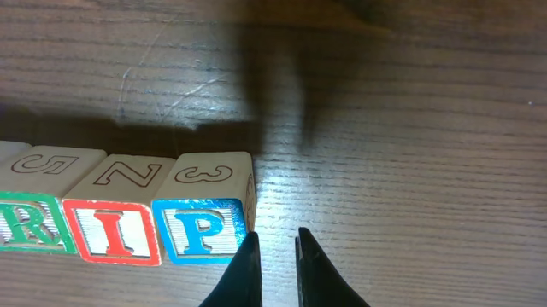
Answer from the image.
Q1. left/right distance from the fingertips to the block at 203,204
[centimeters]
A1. Approximately 2.1 cm left.

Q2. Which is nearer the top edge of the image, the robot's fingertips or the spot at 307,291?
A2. The robot's fingertips are closer to the top edge than the spot at 307,291.

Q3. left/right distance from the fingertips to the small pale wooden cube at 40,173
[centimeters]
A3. Approximately 8.1 cm left.

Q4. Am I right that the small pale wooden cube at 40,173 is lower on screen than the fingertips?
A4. No.

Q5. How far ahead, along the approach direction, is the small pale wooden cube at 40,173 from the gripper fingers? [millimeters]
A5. Still 12 mm.

